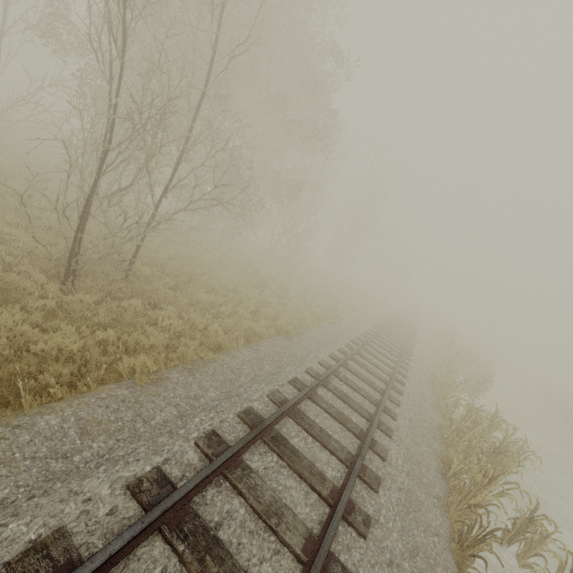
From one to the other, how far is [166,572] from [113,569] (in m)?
0.47

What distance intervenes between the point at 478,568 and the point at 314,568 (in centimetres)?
508

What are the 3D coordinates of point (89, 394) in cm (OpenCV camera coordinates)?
(-289, 159, 421)

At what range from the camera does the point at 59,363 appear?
15.2 feet

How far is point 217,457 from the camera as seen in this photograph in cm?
369

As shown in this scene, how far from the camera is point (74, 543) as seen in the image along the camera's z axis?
2.51 m

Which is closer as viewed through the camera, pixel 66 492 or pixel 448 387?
pixel 66 492

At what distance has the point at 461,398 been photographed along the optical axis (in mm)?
10602

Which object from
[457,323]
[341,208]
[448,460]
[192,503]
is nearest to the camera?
[192,503]

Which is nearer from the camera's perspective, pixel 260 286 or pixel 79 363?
pixel 79 363

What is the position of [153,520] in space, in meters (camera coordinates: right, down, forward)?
(-1.27, 2.24, 2.75)

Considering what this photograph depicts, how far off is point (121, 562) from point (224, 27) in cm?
1935

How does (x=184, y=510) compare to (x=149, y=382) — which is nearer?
(x=184, y=510)

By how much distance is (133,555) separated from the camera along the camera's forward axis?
8.61 ft

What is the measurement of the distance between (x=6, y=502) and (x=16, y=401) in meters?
1.82

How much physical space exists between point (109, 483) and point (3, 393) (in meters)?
2.22

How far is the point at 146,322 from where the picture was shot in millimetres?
7367

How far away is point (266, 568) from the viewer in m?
3.04

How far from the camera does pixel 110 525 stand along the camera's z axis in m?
2.75

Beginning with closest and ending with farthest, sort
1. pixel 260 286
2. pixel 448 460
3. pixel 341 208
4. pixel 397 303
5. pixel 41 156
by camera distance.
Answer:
1. pixel 448 460
2. pixel 260 286
3. pixel 41 156
4. pixel 397 303
5. pixel 341 208

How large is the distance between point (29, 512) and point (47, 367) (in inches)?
99.7

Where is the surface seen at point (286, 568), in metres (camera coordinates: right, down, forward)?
(0.00, 3.09, 3.14)
